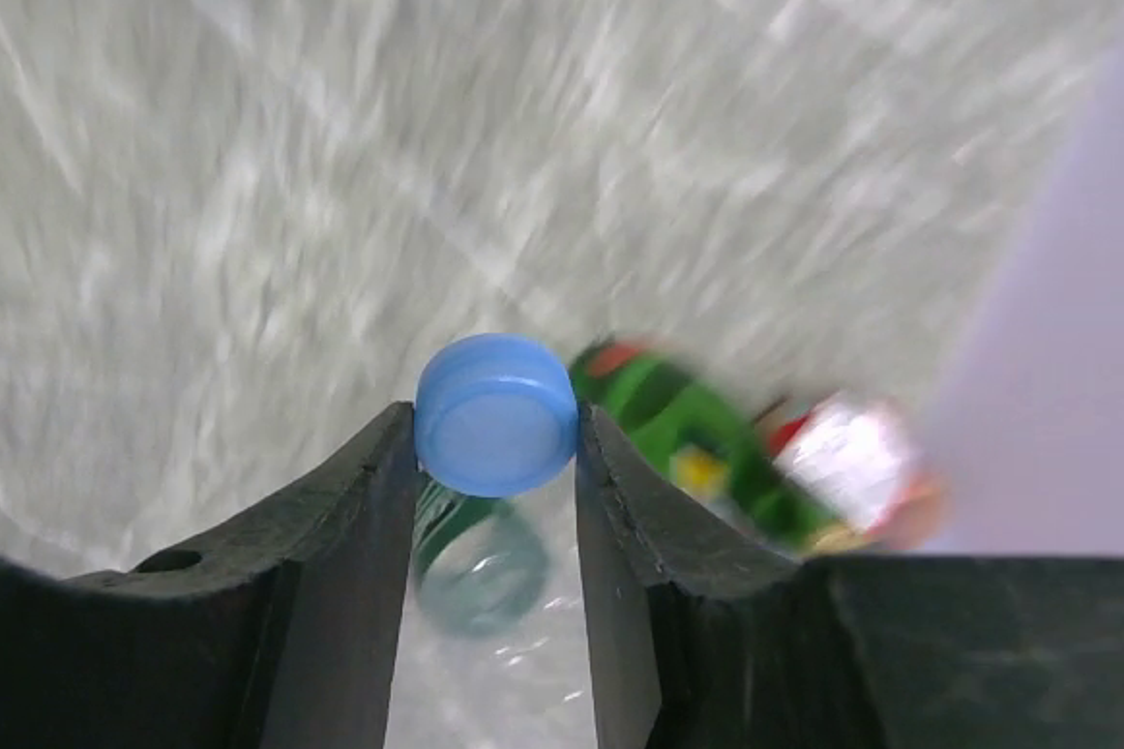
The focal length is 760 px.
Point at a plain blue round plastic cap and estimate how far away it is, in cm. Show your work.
Pixel: (496, 401)
Edge pixels: (496, 335), (496, 496)
Span in the image = 496 − 335 = 161 px
Physical span ≈ 3.2 cm
Depth = focal length × physical span ÷ span in the image = 760 × 3.2 ÷ 161 = 15.1 cm
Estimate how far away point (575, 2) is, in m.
0.36
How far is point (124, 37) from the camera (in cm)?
29.2
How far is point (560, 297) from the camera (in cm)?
41.6
